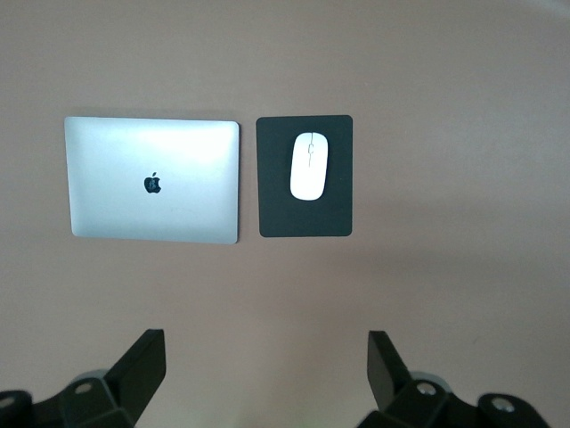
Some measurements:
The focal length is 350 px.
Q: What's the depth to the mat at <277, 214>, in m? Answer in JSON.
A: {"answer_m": 0.612}
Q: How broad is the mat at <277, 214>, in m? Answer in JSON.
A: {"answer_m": 0.163}
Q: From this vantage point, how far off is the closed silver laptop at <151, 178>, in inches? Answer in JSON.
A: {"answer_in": 23.7}
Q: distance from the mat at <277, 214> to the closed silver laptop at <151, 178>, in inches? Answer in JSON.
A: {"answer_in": 9.0}
